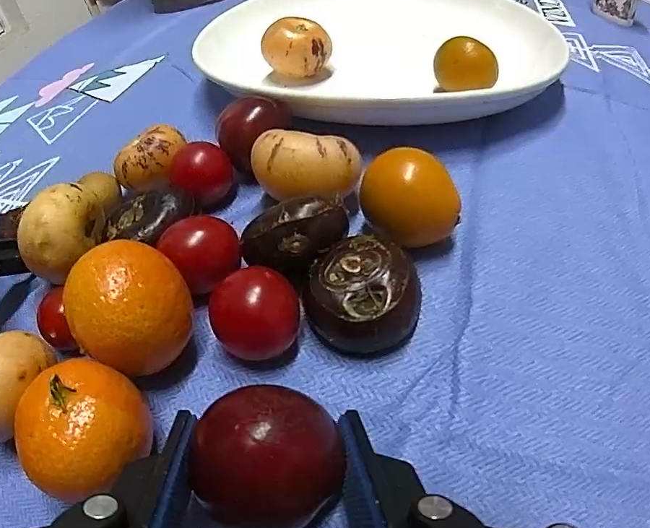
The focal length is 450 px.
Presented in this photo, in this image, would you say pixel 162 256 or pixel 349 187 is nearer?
pixel 162 256

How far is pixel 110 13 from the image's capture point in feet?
1.893

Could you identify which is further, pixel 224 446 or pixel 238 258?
pixel 238 258

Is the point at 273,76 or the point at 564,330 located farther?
the point at 273,76

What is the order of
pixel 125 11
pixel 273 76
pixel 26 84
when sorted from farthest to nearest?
pixel 125 11
pixel 26 84
pixel 273 76

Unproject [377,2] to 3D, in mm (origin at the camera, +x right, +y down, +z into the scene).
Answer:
(55, -239, 354)

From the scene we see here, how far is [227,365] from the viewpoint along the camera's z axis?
15.0cm

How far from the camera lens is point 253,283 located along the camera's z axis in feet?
0.460

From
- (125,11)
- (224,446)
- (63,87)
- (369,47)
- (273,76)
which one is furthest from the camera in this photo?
(125,11)

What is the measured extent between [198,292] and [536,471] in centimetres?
13.3

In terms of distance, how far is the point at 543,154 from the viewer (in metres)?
0.211

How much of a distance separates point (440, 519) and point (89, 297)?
11.6cm

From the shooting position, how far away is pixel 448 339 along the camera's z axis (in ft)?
0.485

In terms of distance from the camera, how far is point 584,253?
0.166 meters

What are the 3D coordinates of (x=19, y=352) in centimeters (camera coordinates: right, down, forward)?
(-10.2, 2.8, 12.1)

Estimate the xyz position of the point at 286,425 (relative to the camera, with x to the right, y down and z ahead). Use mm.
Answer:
(-8, 37, 97)

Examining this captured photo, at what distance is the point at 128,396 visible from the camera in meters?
0.114

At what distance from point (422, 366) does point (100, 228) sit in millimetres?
148

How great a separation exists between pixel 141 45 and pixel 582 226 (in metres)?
0.455

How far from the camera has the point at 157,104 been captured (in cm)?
30.3

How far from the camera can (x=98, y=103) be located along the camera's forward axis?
12.97 inches

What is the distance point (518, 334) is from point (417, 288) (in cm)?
4.2

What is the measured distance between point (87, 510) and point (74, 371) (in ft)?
0.196
